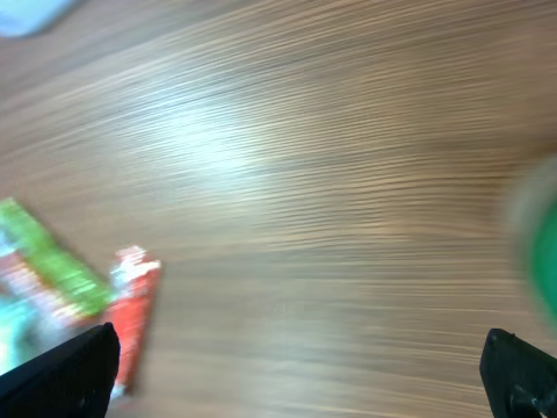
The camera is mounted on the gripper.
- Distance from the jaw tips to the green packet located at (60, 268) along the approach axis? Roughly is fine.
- 20 cm from the fingertips.
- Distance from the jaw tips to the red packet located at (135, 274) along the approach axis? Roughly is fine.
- 18 cm from the fingertips.
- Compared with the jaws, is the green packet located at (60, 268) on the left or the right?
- The green packet located at (60, 268)? left.
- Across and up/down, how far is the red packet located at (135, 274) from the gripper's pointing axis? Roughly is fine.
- The in-plane displacement from the gripper axis to the red packet located at (135, 274) amounts to 14 cm to the left and 11 cm down.
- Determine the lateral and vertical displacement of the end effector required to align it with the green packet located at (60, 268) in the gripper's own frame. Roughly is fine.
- Go 21 cm to the left and 11 cm down.
